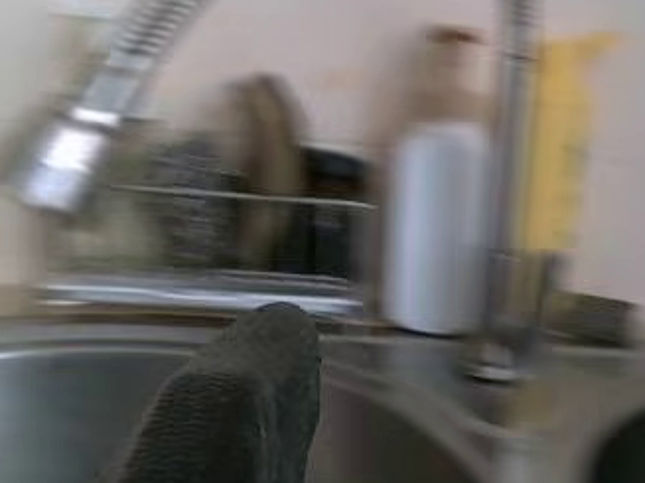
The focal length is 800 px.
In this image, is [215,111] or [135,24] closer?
[135,24]

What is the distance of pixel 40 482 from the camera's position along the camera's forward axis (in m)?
0.456

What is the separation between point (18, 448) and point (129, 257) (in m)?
0.129

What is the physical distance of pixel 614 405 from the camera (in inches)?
16.74

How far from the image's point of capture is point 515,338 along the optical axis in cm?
42.9

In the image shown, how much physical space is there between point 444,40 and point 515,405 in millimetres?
219

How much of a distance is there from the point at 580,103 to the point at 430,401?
214mm

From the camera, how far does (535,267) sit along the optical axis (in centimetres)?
42.4

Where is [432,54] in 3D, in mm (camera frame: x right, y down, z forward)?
(69, -116, 494)

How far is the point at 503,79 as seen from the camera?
16.44 inches

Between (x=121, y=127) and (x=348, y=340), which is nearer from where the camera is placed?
(x=121, y=127)

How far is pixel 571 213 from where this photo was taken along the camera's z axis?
0.499m

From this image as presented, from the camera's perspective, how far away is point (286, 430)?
7.7cm

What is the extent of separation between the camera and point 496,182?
43.3 cm

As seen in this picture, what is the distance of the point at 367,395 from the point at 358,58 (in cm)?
22.6

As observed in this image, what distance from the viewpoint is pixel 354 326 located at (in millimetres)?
500

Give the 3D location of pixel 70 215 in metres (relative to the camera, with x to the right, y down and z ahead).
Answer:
(-0.087, -0.009, 0.292)

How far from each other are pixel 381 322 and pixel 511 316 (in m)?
0.102

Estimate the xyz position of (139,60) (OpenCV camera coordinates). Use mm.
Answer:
(-66, -66, 306)

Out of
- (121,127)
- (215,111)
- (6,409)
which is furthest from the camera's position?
(215,111)

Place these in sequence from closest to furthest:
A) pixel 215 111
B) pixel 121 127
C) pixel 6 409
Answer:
1. pixel 121 127
2. pixel 6 409
3. pixel 215 111

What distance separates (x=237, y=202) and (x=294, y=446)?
16.14 inches

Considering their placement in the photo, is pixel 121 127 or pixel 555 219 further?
pixel 555 219
